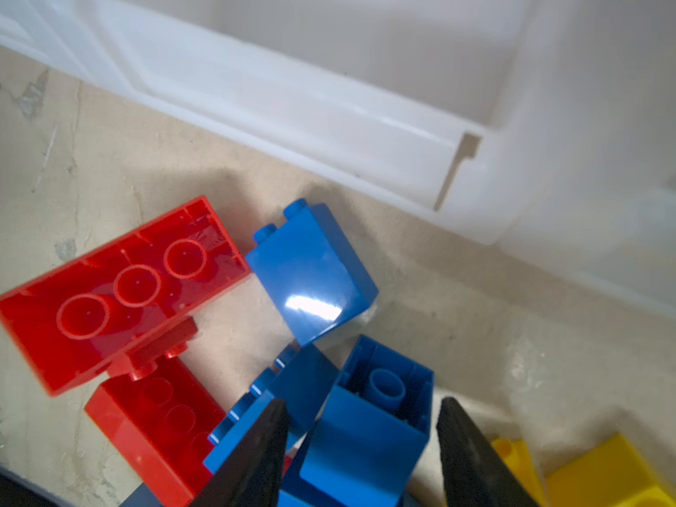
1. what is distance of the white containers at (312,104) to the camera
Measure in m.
0.064
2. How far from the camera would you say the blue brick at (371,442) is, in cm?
9.2
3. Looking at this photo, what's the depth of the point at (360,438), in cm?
9.3
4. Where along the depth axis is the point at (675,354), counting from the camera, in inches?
3.3
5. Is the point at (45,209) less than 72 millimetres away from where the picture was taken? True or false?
false
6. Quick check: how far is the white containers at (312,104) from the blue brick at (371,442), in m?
0.091
